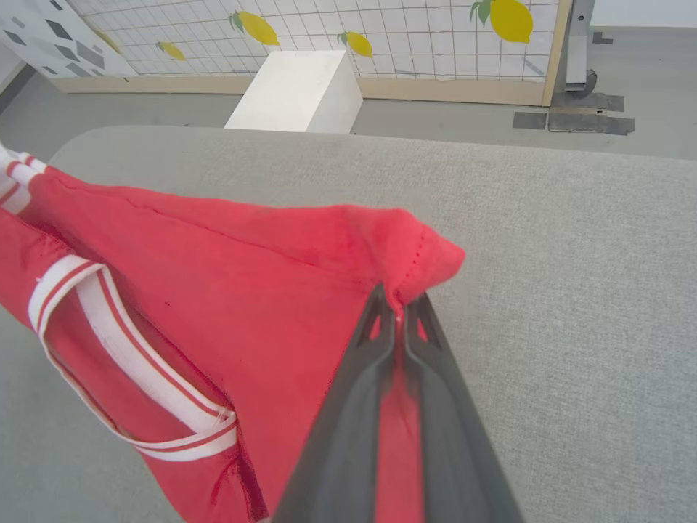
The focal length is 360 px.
Compare the depth of the spot at pixel (414, 93) and the spot at pixel (293, 157); which is closer to the camera? spot at pixel (293, 157)
How far does the camera sit from the spot at pixel (662, 171) (centimetres)? A rough figure will do. 30
Camera-to-spot at pixel (582, 60) range (centimetres)? A rough figure will do. 71
Is the spot at pixel (549, 292) in front of the spot at pixel (616, 75), as seen from the camera? True or false? true
Is the spot at pixel (303, 87) at less than 40 cm from the camera? True or false? false
What is the true 3D distance from the spot at pixel (616, 75) to the spot at pixel (293, 157) (centimetres)? A rough figure will do. 81
Please determine how far apart the spot at pixel (662, 171) and the spot at pixel (549, 292) are. [centimetres] A rough figure will do. 17
